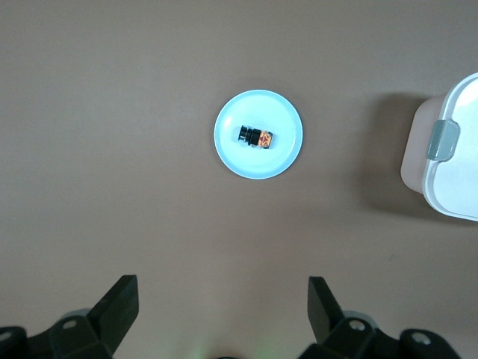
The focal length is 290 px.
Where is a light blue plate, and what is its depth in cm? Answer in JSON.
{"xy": [256, 108], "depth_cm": 60.7}
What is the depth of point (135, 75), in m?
0.616
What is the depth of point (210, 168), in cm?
64.2
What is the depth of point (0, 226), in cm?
68.2
